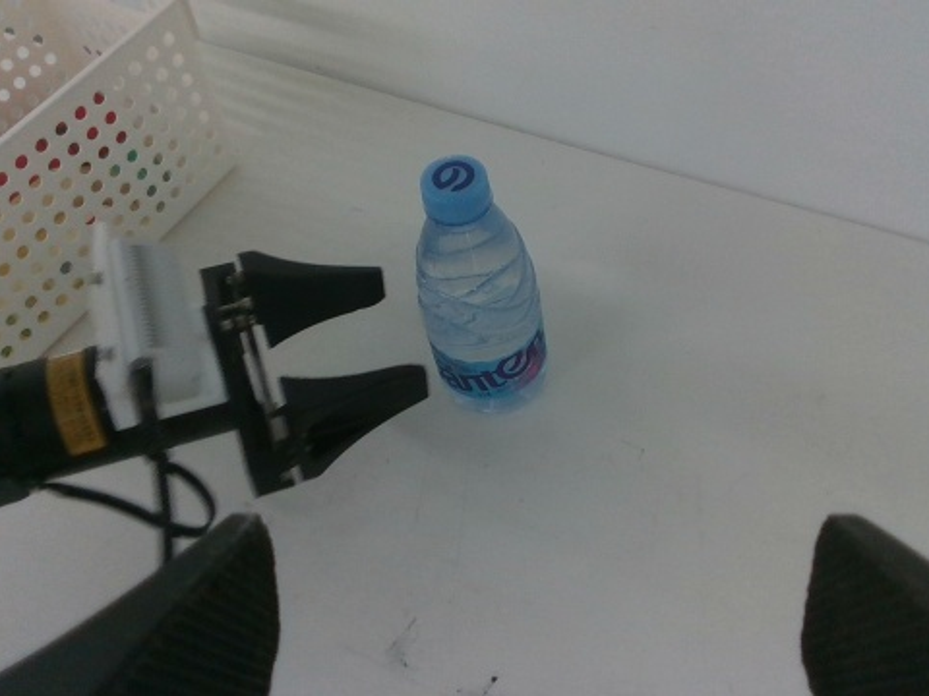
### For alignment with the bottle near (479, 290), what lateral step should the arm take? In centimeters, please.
left 1.5

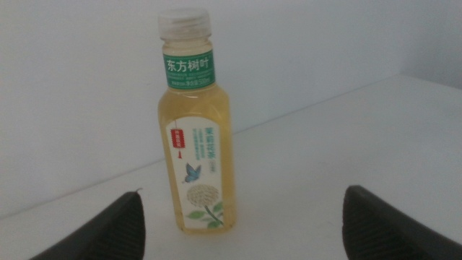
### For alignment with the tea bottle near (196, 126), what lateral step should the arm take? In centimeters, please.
left 3.1

